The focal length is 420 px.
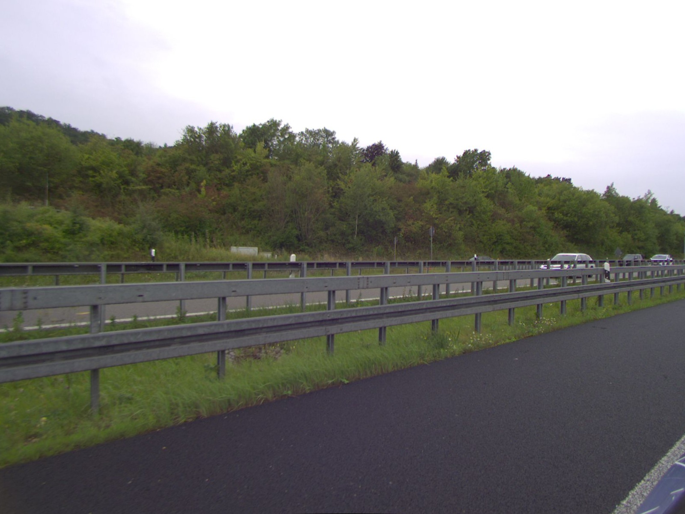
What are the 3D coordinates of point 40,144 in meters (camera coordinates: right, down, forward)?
(-28.62, -10.25, 40.43)

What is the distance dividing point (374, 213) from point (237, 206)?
14.8 meters

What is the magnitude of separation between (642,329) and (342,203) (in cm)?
4092

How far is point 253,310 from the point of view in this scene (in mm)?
8911

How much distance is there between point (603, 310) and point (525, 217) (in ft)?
180

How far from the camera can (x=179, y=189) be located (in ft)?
160

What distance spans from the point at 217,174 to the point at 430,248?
26447mm

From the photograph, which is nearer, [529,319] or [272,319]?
[272,319]

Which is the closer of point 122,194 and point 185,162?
point 122,194

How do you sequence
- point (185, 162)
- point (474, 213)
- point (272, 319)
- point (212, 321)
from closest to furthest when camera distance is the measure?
point (212, 321)
point (272, 319)
point (185, 162)
point (474, 213)

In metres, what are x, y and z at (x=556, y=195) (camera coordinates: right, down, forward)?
(37.83, -10.50, 74.49)

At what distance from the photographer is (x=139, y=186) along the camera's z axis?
44947 millimetres

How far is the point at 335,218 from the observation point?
48226mm

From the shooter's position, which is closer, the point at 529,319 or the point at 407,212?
the point at 529,319

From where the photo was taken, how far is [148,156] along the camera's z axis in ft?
159

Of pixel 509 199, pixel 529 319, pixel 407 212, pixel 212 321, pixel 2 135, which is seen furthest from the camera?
pixel 509 199

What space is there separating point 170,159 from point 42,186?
1300cm

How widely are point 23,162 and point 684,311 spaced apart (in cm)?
4984

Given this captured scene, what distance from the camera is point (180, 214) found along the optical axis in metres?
39.7

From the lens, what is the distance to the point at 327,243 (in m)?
45.9

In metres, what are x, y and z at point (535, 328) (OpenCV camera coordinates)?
(3.79, 1.34, 8.32)

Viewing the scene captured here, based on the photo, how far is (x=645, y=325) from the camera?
8.97m

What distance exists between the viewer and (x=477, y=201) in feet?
190
